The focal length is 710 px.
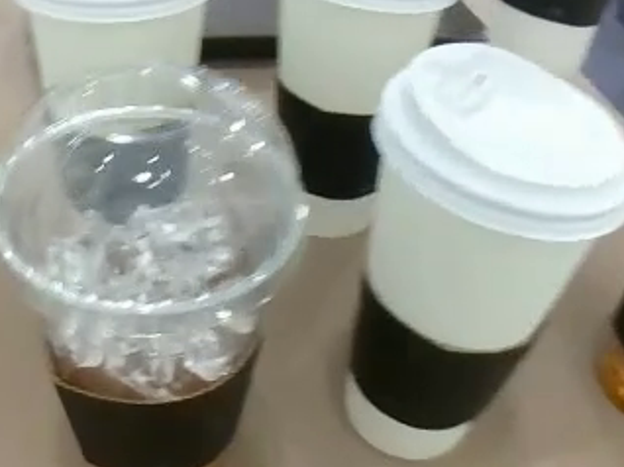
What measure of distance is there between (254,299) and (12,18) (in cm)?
51.1

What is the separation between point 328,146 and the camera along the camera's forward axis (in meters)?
0.365

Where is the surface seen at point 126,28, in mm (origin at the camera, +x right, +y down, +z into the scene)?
(-73, -83, 269)

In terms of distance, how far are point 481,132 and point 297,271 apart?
0.644 feet

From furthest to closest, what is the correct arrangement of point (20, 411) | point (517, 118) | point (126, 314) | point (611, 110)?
point (611, 110)
point (20, 411)
point (517, 118)
point (126, 314)

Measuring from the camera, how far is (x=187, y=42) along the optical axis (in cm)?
29.7

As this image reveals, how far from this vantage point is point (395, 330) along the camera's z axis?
0.256 m

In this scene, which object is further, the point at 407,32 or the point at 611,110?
the point at 611,110

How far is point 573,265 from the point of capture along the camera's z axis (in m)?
0.224

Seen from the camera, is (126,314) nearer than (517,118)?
Yes

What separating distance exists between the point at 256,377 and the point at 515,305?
0.146m

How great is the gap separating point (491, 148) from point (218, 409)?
0.394 feet

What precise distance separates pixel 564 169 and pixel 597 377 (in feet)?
0.650

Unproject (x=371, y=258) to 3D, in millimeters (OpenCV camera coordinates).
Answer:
(22, 9, 261)

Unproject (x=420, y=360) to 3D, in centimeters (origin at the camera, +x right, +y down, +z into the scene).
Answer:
(4.0, 4.6, 25.6)

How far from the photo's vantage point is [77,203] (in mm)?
179

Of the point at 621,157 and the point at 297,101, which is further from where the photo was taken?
the point at 297,101

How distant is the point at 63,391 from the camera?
20.7 centimetres

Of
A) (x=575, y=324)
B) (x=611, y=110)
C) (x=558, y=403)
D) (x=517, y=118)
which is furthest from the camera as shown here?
(x=611, y=110)

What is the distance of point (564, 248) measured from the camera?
0.684 feet

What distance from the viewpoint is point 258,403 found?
32.0cm

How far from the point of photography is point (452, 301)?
0.763 ft

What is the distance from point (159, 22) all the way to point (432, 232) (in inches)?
5.59
